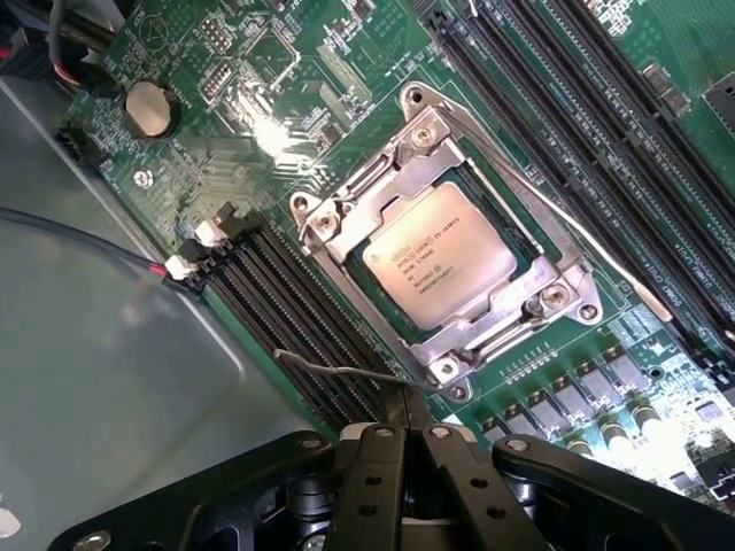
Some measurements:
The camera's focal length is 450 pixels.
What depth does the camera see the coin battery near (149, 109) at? I'd estimate 6.8 inches.
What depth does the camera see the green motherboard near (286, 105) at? I'd estimate 6.5 inches.
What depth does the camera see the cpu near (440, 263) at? I'd estimate 6.2 inches.
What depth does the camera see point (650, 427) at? I'd estimate 6.1 inches.
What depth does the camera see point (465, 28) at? I'd estimate 5.5 inches.
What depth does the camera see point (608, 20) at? I'd estimate 5.2 inches.
